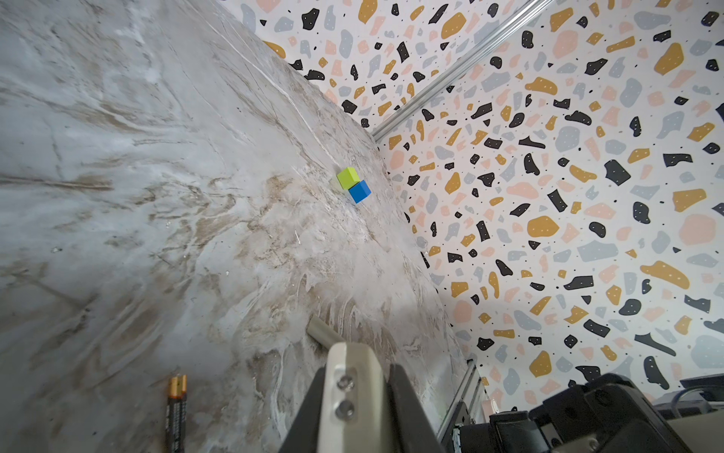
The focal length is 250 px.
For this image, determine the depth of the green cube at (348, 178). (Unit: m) About 0.488 m
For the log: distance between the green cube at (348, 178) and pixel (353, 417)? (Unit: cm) About 44.9 cm
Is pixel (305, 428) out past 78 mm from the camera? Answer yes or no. No
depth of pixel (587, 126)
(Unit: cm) About 62.3 cm
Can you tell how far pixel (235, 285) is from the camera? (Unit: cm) About 23.1 cm
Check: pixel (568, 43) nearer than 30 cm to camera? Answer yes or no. No
